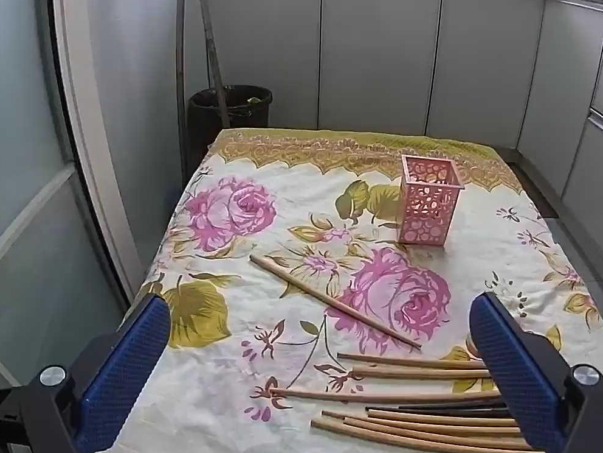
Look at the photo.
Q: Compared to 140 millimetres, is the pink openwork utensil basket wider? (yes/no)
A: no
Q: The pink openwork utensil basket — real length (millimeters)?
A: 119
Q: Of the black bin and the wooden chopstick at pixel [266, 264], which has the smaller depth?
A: wooden chopstick
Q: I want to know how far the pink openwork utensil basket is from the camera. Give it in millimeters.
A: 468
